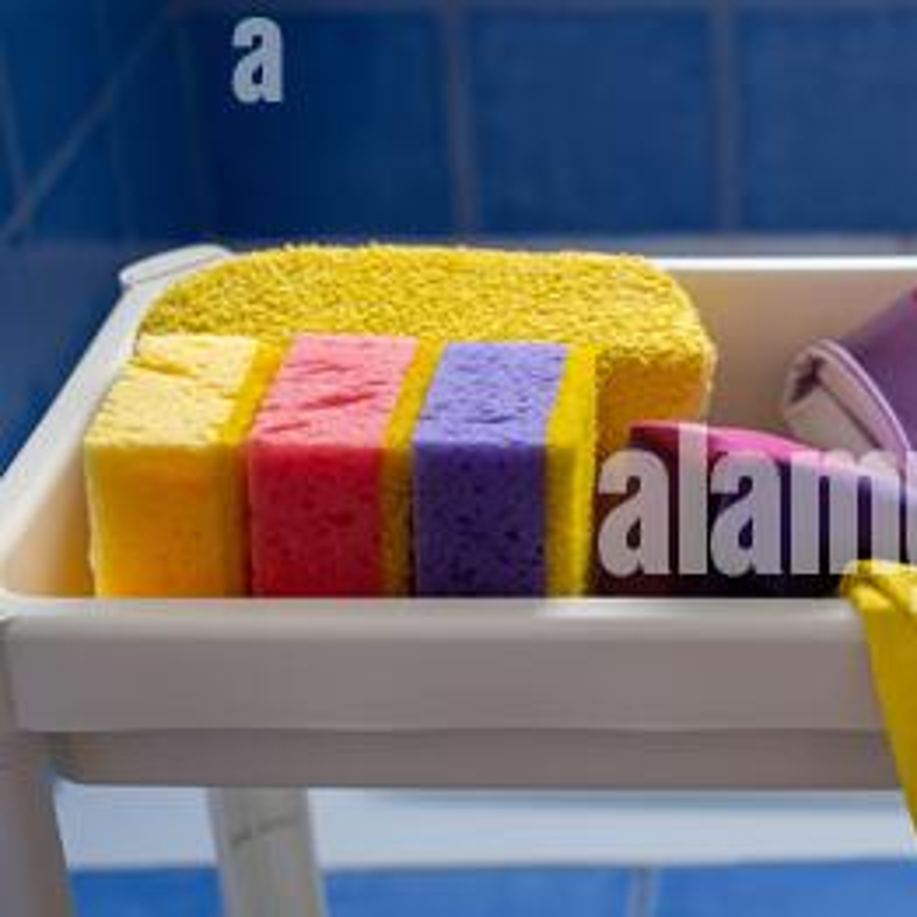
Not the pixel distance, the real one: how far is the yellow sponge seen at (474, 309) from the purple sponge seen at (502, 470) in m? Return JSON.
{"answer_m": 0.132}

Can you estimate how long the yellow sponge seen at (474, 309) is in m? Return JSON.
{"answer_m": 0.175}

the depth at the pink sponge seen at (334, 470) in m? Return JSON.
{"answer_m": 1.098}

